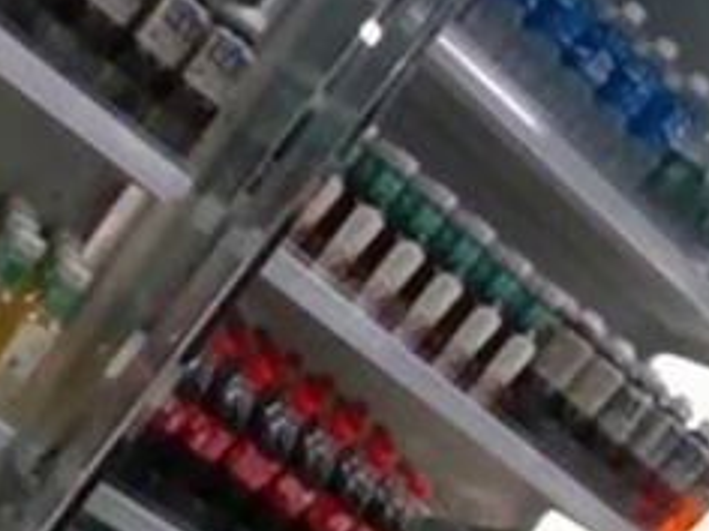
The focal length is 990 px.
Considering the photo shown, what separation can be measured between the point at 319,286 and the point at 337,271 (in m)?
0.07

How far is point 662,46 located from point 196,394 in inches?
31.05

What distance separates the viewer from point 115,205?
4.699ft

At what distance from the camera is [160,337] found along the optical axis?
103.8 cm

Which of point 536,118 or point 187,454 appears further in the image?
point 536,118

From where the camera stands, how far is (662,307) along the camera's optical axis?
167.1 centimetres

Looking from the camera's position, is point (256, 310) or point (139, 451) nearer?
point (139, 451)

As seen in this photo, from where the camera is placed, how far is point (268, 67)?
1147mm

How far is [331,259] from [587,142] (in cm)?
40.4

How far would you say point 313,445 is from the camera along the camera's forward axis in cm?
128.2

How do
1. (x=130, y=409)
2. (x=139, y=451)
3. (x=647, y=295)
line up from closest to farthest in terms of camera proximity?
(x=130, y=409), (x=139, y=451), (x=647, y=295)

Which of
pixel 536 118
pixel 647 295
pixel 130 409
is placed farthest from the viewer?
pixel 647 295

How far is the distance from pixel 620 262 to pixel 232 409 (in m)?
0.67

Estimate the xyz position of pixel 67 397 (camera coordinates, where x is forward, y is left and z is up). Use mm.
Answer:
(1041, 312, -144)

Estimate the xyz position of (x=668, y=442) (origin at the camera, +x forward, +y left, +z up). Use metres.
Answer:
(1.523, -0.439, -0.256)

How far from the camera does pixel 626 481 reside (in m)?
1.51

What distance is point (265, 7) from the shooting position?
1236mm

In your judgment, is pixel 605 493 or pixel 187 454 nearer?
pixel 187 454

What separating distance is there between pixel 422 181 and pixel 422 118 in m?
0.22

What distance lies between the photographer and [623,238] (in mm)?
1451

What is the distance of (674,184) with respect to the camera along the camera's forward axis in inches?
58.39

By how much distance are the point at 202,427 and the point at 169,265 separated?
240 mm

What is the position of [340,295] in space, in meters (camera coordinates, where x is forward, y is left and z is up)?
(1.282, 0.022, -0.039)
